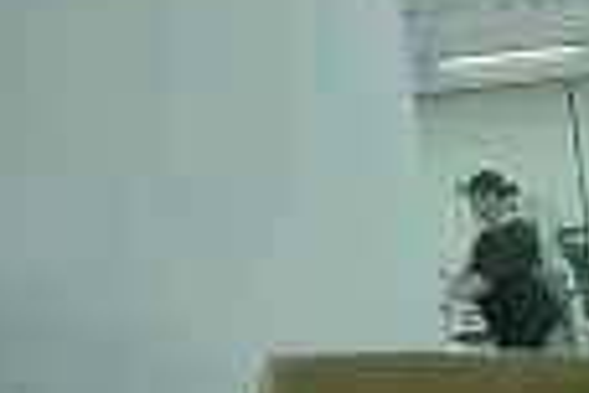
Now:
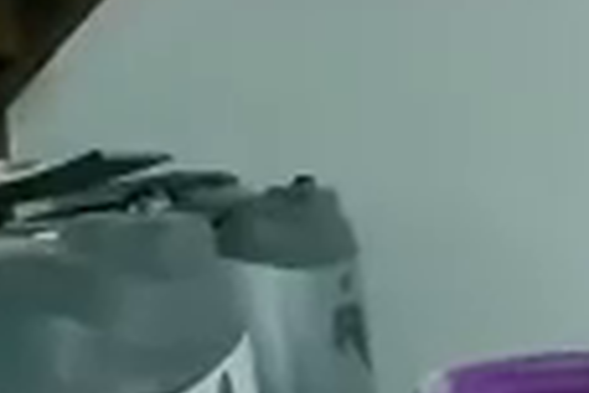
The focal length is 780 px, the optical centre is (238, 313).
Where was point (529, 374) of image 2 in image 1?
out of view
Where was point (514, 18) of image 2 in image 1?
[112, 94]
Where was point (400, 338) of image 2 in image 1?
out of view
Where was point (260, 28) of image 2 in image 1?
out of view
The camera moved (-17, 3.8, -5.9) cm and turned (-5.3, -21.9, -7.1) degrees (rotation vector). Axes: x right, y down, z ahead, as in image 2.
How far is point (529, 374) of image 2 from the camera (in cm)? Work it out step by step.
Same point in image 1: out of view, so can't triangulate
Estimated depth ≈ 35.1 cm
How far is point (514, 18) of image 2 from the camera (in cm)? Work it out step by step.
Same point in image 1: (112, 94)
Lens distortion: too large to triangulate
Estimated depth ≈ 141.8 cm
